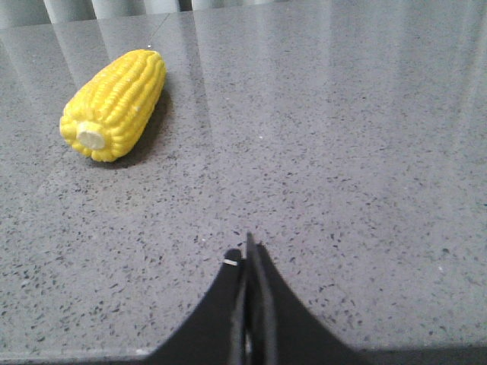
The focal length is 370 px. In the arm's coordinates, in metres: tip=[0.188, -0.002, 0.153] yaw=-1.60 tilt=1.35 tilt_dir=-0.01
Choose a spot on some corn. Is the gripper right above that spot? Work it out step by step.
Corn: at (103, 121)
Going straight down, the gripper lands at: (265, 358)
Offset right in the picture ~ -0.091 m
Offset up in the picture ~ 0.139 m
Picture right, in the arm's axes = (cos(yaw), sin(yaw)) = (cos(-1.60), sin(-1.60)) = (-0.029, -1.000)
Picture up, in the arm's axes = (-sin(yaw), cos(yaw)) = (1.000, -0.029)
Move = offset right * picture right + offset up * picture up = -0.091 * (-0.029, -1.000) + 0.139 * (1.000, -0.029) = (0.142, 0.087) m
New position = tip + move = (0.188, -0.002) + (0.142, 0.087) = (0.330, 0.085) m
Length of the move = sqrt(0.142**2 + 0.087**2) = 0.167 m
Lined up (within 0.02 m)? 0.167 >= 0.02, so no
